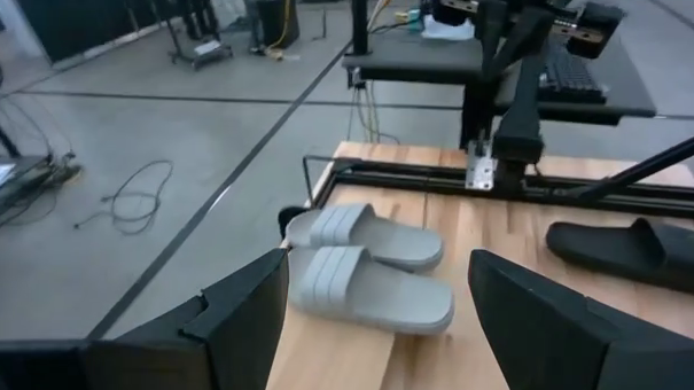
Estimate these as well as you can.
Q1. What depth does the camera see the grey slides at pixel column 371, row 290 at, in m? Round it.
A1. Looks like 0.53 metres.

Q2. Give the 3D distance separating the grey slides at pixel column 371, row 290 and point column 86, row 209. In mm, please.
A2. Estimated: 2633 millimetres.

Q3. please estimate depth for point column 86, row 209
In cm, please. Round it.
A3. That's 247 centimetres.

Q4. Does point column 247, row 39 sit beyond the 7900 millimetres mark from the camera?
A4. No

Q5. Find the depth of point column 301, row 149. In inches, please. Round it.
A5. It's 111 inches away.

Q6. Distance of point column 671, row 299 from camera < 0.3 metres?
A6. No

